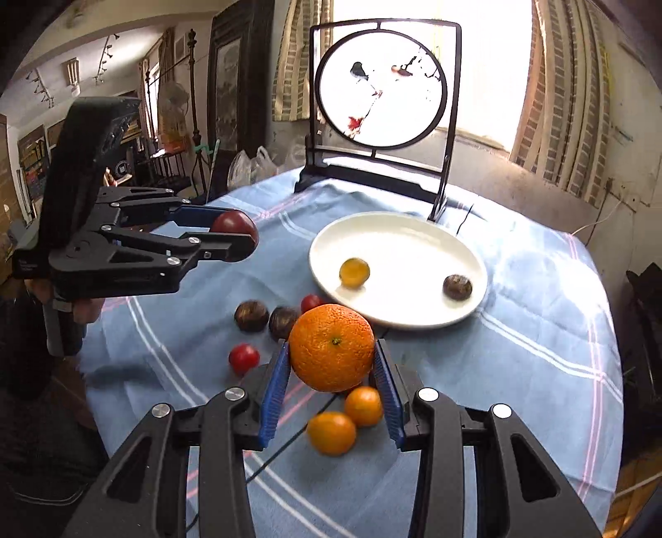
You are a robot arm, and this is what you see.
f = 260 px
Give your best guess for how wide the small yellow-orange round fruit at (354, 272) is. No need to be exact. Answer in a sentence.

For the small yellow-orange round fruit at (354, 272), the width is 4 centimetres.

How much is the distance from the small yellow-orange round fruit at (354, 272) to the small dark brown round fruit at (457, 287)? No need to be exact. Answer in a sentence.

distance from the small yellow-orange round fruit at (354, 272) to the small dark brown round fruit at (457, 287) is roughly 14 centimetres

